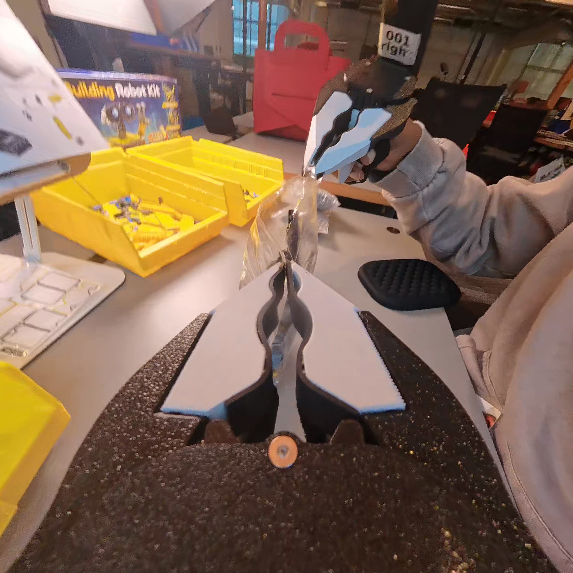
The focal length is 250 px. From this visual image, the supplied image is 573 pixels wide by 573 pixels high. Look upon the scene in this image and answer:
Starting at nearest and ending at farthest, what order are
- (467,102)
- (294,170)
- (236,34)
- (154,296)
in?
(154,296), (294,170), (467,102), (236,34)

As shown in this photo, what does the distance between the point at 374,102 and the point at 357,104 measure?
18 mm

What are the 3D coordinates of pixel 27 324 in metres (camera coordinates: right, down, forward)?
(-0.311, 0.048, 0.308)

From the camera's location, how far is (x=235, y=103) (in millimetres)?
1110

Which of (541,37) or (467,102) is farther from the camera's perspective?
(541,37)

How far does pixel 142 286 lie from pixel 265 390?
38.9cm

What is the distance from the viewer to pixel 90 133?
1.066ft

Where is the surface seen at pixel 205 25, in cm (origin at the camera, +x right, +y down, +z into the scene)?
(-22.0, -70.4, 70.8)

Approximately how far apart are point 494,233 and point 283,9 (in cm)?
649.3

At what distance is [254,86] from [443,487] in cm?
118.9

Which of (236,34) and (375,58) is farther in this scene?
(236,34)

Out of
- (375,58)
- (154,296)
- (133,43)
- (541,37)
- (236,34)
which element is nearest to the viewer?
(375,58)

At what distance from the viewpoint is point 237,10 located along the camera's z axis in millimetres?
3321

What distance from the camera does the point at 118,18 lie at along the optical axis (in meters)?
0.509

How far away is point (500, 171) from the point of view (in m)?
2.768

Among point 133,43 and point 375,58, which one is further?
point 133,43

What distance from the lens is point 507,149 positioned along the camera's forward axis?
8.865 feet

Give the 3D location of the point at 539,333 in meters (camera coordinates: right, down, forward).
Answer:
(0.265, 0.050, 0.259)

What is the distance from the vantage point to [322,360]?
0.077m

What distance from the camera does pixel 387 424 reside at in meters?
0.060

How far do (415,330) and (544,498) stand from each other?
0.214 m

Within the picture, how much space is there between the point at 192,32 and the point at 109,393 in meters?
0.735

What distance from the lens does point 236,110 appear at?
3.741 feet
